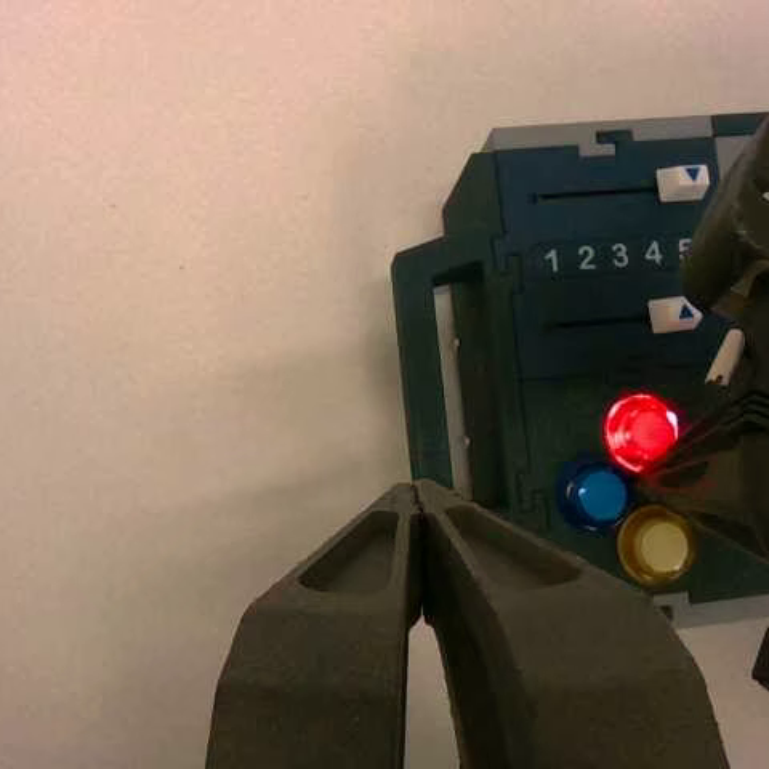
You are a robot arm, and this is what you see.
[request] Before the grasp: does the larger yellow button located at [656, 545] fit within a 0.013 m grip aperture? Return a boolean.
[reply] false
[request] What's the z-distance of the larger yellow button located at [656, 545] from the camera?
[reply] 28.1 cm
